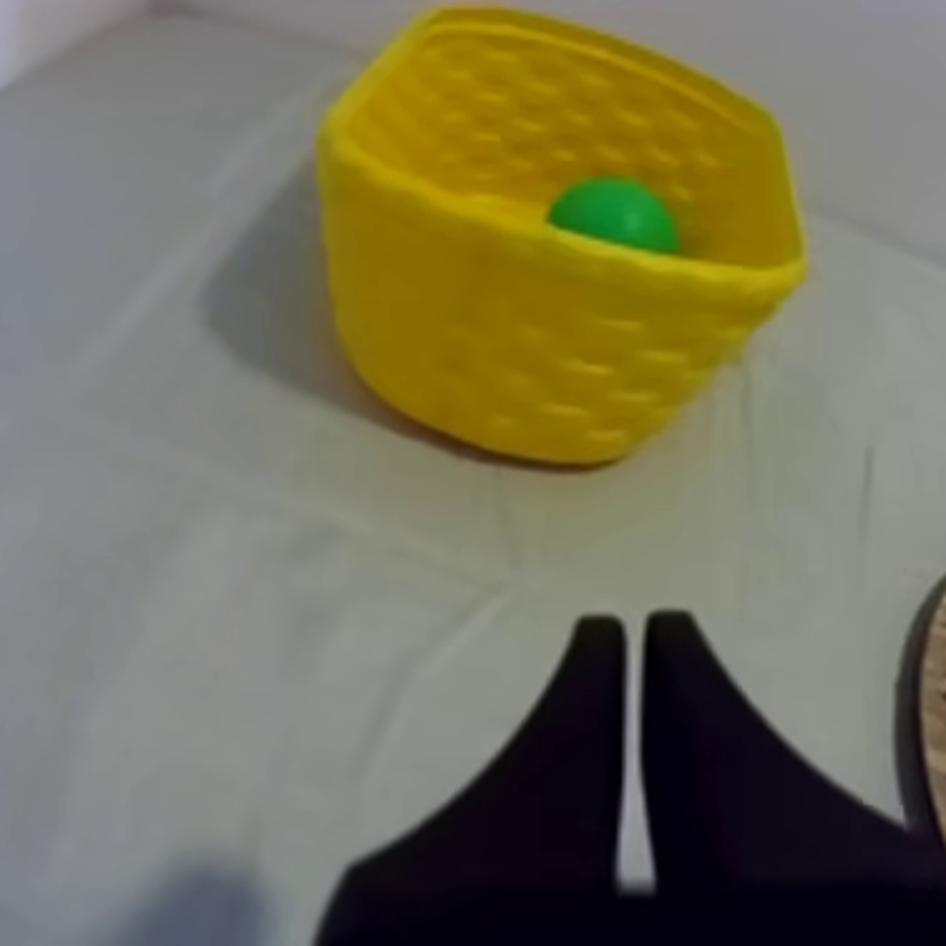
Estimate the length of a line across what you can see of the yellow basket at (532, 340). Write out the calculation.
Actual size ≈ 17.8 cm
Edges: (319, 144), (753, 331)
Size in the image = √((753 - 319)² + (331 - 144)²) = 473 px
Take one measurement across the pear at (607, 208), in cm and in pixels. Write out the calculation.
Actual size ≈ 5.8 cm
Edges: (560, 198), (676, 224)
Size in the image = √((676 - 560)² + (224 - 198)²) = 119 px
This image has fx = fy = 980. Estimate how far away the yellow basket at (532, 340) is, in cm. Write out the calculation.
Depth = focal length · actual size / size in the image = 980 · 17.8 / 473 = 36.9 cm
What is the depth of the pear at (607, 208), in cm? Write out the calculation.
Depth = focal length · actual size / size in the image = 980 · 5.8 / 119 = 47.8 cm
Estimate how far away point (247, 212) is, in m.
0.469
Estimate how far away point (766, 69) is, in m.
0.602
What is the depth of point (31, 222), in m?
0.416
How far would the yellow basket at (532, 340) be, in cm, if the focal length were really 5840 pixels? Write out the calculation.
Depth = focal length · actual size / size in the image = 5840 · 17.8 / 473 = 219.8 cm
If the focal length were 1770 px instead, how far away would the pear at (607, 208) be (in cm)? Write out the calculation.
Depth = focal length · actual size / size in the image = 1770 · 5.8 / 119 = 86.3 cm
